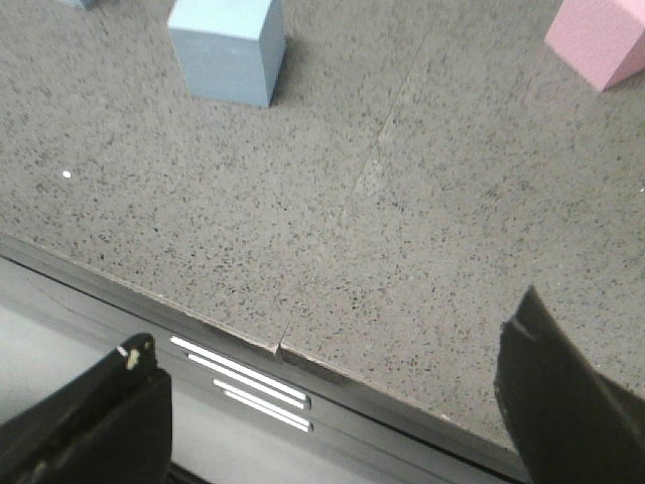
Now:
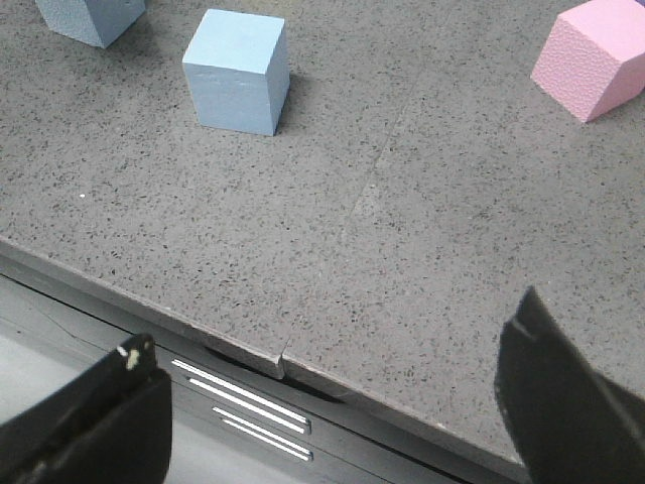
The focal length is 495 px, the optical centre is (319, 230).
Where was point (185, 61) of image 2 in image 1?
[171, 25]
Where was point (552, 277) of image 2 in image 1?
[563, 260]
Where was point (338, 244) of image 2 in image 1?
[338, 226]
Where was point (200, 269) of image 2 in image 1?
[193, 254]
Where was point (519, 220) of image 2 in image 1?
[529, 198]
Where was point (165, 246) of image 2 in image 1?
[156, 229]
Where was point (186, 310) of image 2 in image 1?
[180, 297]
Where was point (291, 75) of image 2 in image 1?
[287, 38]
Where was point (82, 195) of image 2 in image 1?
[66, 173]
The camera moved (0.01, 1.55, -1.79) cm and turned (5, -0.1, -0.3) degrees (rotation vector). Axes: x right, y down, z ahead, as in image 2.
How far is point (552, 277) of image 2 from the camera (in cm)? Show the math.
In image 1: (563, 260)
Lens distortion: small
Without the rotation = (563, 260) rotated by (-5, 0.1, 0.3) degrees = (566, 305)
Parallax in y = 305 - 277 = 28 px
Pixels from centre = 305 - 230 = 75 px
Depth = (focal length · move down - pixels from centre · move ahead) / parallax = (495 · 1.55 - 75 · (-1.79)) / 28 = (767.25 - (-134.25)) / 28 = 901.5 / 28 = 32.2 cm
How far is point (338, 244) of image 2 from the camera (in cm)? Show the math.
In image 1: (338, 226)
Lens distortion: small
Without the rotation = (338, 226) rotated by (-5, 0.1, 0.3) degrees = (339, 269)
Parallax in y = 269 - 244 = 25 px
Pixels from centre = 269 - 230 = 39 px
Depth = (focal length · move down - pixels from centre · move ahead) / parallax = (495 · 1.55 - 39 · (-1.79)) / 25 = (767.25 - (-69.81)) / 25 = 837.06 / 25 = 33.5 cm
